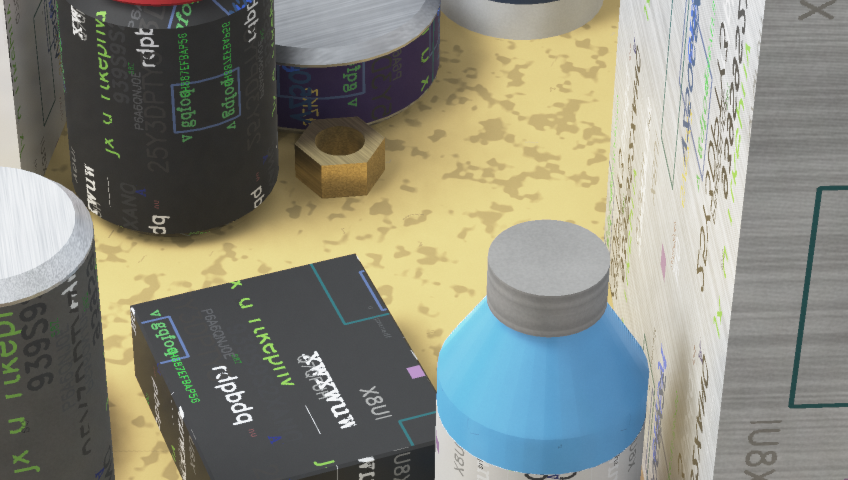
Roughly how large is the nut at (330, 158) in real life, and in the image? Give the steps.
Actual span ≈ 2.9 cm
Opposite edges: (295, 158), (384, 158)
Apparent span = 384 - 295 = 89 px
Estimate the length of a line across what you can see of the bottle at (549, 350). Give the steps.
Actual span ≈ 5.1 cm
Opposite edges: (440, 350), (642, 350)
Apparent span = 642 - 440 = 202 px
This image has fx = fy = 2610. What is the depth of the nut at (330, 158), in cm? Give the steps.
Distance = focal length · actual span / apparent span = 2610 · 2.9 / 89 = 85.0 cm
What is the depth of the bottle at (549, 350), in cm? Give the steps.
Distance = focal length · actual span / apparent span = 2610 · 5.1 / 202 = 65.9 cm
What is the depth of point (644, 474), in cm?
74.6
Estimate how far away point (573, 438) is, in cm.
64.2
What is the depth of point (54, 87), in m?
0.861
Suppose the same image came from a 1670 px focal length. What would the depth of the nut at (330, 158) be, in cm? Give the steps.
Distance = focal length · actual span / apparent span = 1670 · 2.9 / 89 = 54.4 cm
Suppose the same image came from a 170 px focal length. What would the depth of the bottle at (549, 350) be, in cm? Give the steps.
Distance = focal length · actual span / apparent span = 170 · 5.1 / 202 = 4.3 cm
